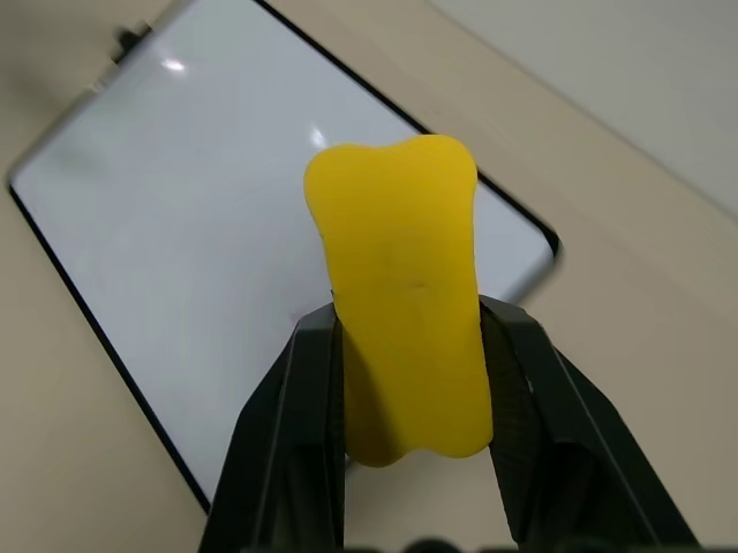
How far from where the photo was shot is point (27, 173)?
287 mm

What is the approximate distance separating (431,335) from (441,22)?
287 millimetres

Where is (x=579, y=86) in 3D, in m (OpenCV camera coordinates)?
(0.129, -0.113, 0.268)

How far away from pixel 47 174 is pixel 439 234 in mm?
294

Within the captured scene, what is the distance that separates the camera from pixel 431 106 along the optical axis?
0.274 metres

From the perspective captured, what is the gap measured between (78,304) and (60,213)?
63 millimetres

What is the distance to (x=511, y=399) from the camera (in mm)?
73

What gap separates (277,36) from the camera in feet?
0.855

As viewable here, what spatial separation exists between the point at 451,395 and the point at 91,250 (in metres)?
0.253

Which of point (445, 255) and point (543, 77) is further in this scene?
point (543, 77)

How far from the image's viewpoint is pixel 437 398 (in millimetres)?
84

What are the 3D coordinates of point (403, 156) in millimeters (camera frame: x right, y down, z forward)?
(8, -24, 92)

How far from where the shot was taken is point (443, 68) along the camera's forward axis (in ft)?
0.942

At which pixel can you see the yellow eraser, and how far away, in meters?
(398,300), 0.086 meters

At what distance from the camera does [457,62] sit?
0.289m

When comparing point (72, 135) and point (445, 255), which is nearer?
point (445, 255)

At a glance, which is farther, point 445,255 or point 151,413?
point 151,413

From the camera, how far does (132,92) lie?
27.9 cm
